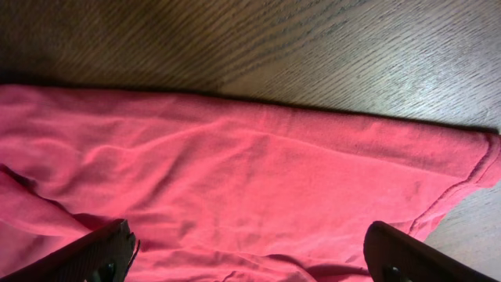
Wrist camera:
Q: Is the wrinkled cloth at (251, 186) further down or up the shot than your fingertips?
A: up
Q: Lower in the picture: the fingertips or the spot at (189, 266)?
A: the spot at (189, 266)
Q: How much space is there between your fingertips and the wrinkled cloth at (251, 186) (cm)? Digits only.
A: 10.1
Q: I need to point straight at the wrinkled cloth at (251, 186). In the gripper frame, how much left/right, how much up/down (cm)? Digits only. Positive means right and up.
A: [0.2, -4.3]
